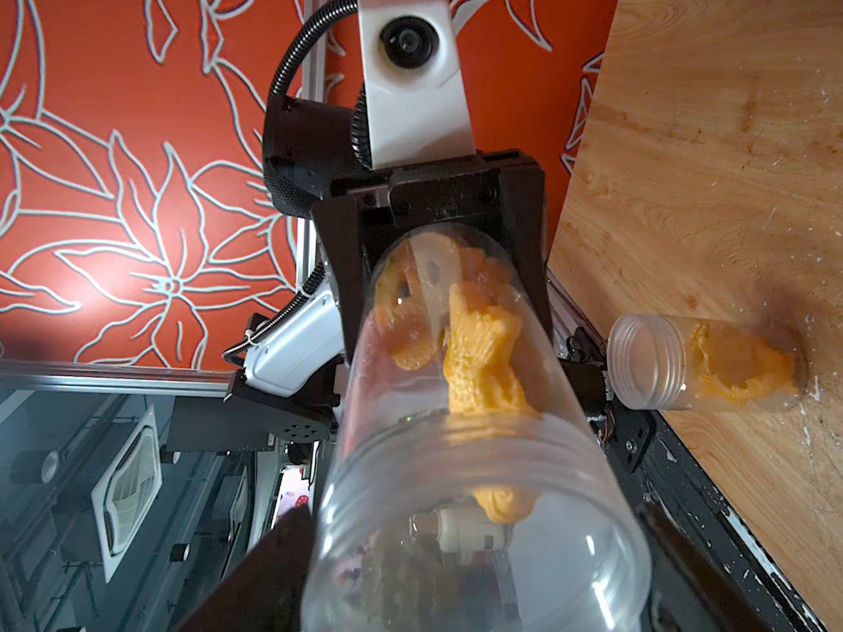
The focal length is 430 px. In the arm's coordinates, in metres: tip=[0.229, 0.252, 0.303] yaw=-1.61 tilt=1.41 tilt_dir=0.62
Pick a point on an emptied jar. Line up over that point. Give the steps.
Emptied jar: pixel (699, 364)
Where the gripper would land: right of the image
Error right in the image ≈ -0.142 m
Error up in the image ≈ 0.084 m
Image right, in the arm's axes = (cos(yaw), sin(yaw)) = (cos(-1.61), sin(-1.61)) = (-0.039, -0.999)
Image up, in the arm's axes = (-sin(yaw), cos(yaw)) = (0.999, -0.039)
Move = error right × image right + error up × image up = -0.142 × (-0.039, -0.999) + 0.084 × (0.999, -0.039) = (0.089, 0.139) m
Goal = tip + move = (0.229, 0.252) + (0.089, 0.139) = (0.318, 0.391) m
Distance to move = √(0.089² + 0.139²) = 0.165 m
Lined up before moving (within 0.02 m)? 0.165 ≥ 0.02, so no
